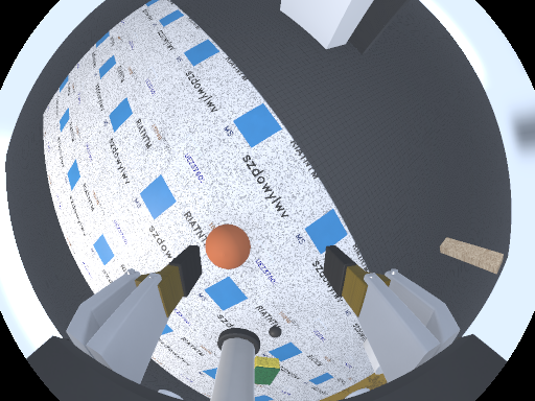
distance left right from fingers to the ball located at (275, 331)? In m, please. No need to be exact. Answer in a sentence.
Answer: Relative to the jaws, the side-to-side position of the ball located at (275, 331) is 0.02 m to the right.
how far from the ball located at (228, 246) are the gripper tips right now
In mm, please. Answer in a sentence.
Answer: The ball located at (228, 246) sits 108 mm from the gripper's fingertips.
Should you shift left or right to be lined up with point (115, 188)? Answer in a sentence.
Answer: Relative to my fingers, point (115, 188) is on my left.
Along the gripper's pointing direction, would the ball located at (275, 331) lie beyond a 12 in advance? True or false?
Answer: false
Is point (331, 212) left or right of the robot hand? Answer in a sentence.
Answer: In the photo, point (331, 212) is found to the right of the gripper.
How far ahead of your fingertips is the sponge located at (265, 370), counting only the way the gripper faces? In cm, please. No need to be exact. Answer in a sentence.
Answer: Moving straight along its axis, the tool tip reaches the level of the sponge located at (265, 370) after 11 cm.
